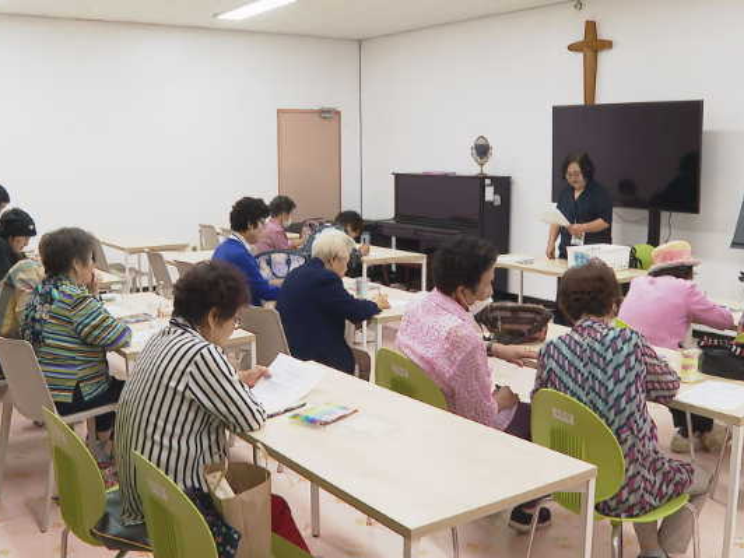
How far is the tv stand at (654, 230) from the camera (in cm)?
646.1
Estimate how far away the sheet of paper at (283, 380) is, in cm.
274.4
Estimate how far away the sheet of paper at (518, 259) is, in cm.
624.6
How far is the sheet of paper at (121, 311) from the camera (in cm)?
425.2
